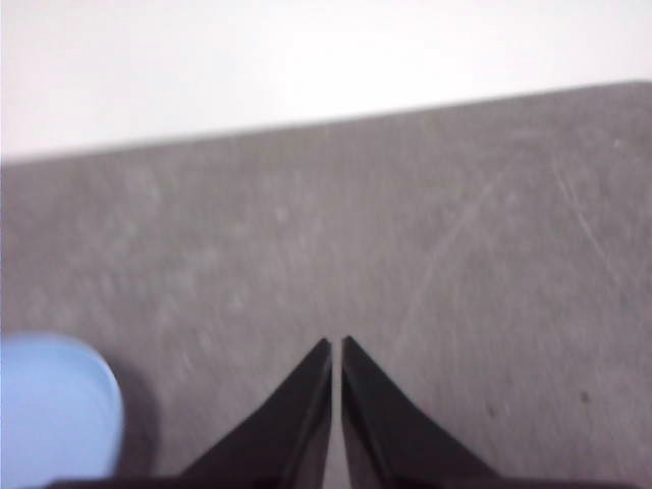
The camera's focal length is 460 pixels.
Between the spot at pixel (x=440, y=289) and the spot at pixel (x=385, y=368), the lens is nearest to the spot at pixel (x=385, y=368).
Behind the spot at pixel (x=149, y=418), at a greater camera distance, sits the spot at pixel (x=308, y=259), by 12.4 cm.
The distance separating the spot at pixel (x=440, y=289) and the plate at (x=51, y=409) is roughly 27.2 cm.
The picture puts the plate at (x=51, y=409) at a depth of 28.5 cm.
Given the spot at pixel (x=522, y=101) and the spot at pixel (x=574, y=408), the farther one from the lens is the spot at pixel (x=522, y=101).
